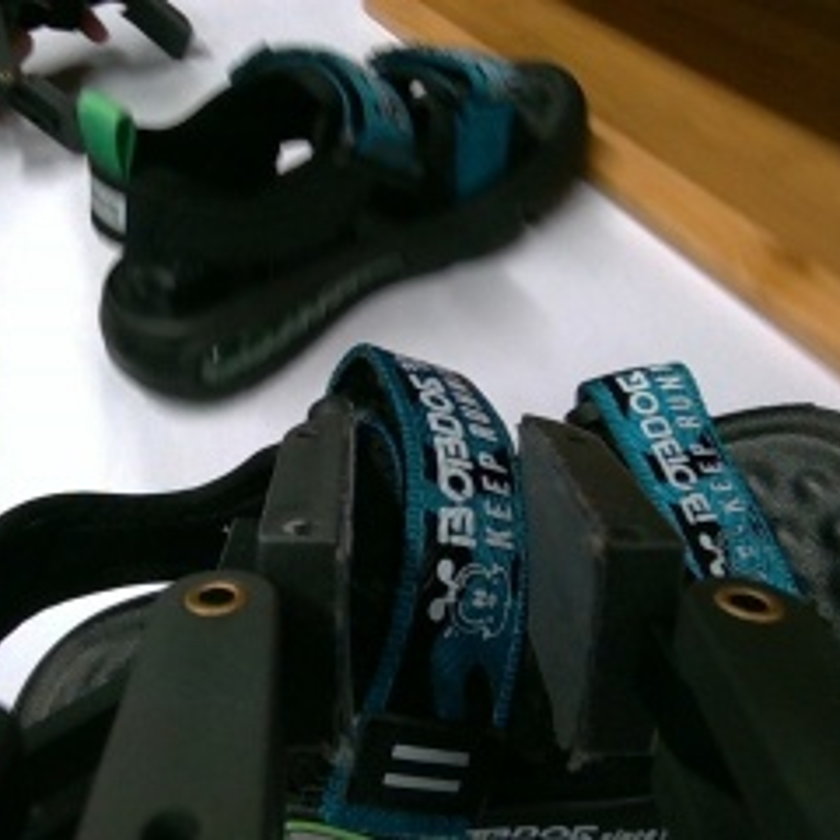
The sandal near (x=439, y=131) is approximately 0.08 m in width.
The real-world length of the sandal near (x=439, y=131) comes to approximately 0.18 m.
Judging by eye, the sandal near (x=439, y=131) is 0.25 m from the camera.
